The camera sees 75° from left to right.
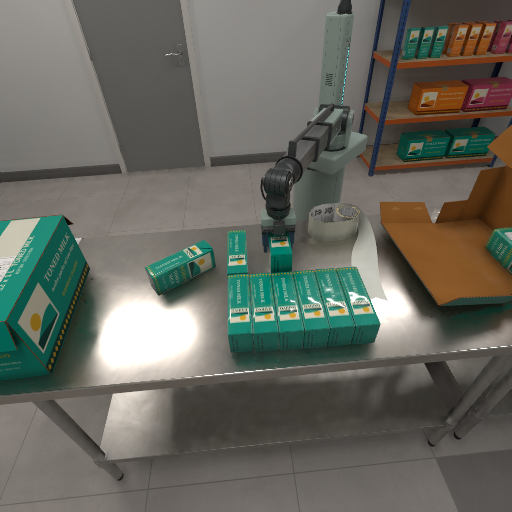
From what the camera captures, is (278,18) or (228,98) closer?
(278,18)

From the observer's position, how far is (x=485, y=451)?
1.396m

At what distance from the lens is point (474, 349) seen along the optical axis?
2.704ft

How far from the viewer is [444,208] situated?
1.161 meters

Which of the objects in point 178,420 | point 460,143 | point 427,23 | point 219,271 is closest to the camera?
point 219,271

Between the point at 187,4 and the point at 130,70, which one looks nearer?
the point at 187,4

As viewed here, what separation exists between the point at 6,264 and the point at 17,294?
12.7cm

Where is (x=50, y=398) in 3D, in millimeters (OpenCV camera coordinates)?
(-494, 343, 803)

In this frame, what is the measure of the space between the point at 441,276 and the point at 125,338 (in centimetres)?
91.2

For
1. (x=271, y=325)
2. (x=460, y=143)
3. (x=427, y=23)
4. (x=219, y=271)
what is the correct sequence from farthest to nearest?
1. (x=460, y=143)
2. (x=427, y=23)
3. (x=219, y=271)
4. (x=271, y=325)

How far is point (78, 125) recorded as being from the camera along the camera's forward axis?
10.046ft

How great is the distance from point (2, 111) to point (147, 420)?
308.4 cm

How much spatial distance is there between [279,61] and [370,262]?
2470mm

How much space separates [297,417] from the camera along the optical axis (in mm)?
1306

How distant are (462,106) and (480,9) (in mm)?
744

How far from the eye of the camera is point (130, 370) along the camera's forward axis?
81.8 centimetres

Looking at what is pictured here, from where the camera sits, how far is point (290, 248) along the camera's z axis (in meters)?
0.927

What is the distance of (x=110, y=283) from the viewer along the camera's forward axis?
3.427 feet

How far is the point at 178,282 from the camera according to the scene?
1.014 metres

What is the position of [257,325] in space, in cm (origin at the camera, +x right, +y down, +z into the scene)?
(0.4, 16.9, 81.0)

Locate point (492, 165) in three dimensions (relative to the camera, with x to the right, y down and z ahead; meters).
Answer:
(2.251, -0.861, 3.176)

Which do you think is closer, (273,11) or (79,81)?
(273,11)

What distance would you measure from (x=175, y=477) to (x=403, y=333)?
1124 mm
